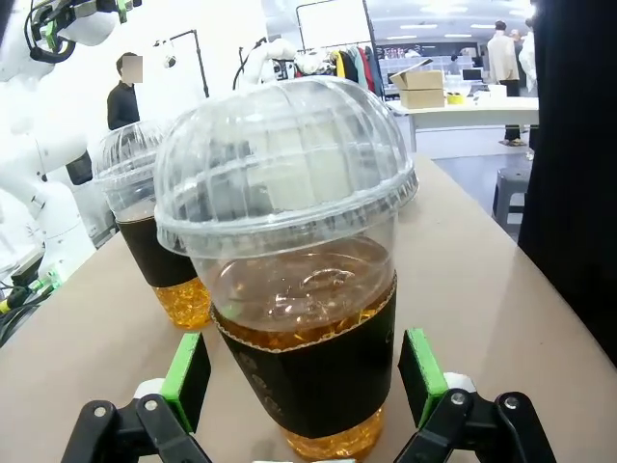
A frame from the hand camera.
Question: In this picture, how far from the camera is point (280, 379)? In cm, please.
Answer: Roughly 11.6 cm.

Question: Does the photo show a dome cup? Write 1 for yes and 0 for no.
Answer: 1

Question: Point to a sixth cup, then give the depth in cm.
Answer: I can't answer that: there isn't a sixth cup in the photo.

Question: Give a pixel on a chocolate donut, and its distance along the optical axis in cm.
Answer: I can't tell, because I don't see any chocolate donut.

Question: Give the depth of point (604, 255) relative to the camera. In cm, please.
Answer: It's about 18.9 cm away.

